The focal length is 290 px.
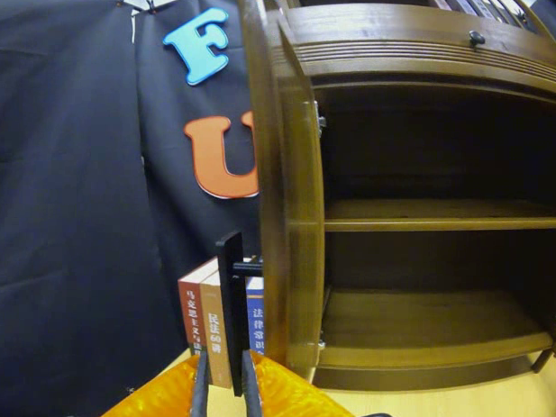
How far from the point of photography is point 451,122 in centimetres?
53.9

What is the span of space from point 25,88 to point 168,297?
857mm

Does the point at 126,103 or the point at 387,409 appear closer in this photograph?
the point at 387,409

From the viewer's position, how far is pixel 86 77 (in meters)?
0.576

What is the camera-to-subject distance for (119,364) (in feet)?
2.198

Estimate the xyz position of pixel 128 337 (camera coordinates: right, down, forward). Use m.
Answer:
(-0.453, 0.453, 0.719)

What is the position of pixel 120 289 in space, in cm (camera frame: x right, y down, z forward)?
(-45.0, 26.4, 70.8)

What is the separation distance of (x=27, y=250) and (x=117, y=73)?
61.7 cm

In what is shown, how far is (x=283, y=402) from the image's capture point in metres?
0.079

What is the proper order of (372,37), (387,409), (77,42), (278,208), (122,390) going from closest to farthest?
(278,208) → (372,37) → (387,409) → (77,42) → (122,390)

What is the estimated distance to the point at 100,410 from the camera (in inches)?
22.19

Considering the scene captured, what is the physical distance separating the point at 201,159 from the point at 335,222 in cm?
60.4

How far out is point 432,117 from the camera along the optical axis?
0.546 m

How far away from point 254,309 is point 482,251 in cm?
59.0

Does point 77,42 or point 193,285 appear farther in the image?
point 77,42

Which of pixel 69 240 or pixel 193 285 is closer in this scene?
pixel 193 285

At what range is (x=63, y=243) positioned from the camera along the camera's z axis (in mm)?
555

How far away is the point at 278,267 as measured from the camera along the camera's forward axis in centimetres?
13.7

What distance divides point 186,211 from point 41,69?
659mm

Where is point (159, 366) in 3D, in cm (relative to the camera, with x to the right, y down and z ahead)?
(-40.5, 64.1, 82.1)

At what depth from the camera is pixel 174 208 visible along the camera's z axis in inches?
35.17

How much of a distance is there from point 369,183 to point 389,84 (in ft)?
1.066

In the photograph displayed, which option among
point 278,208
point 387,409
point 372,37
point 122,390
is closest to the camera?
point 278,208
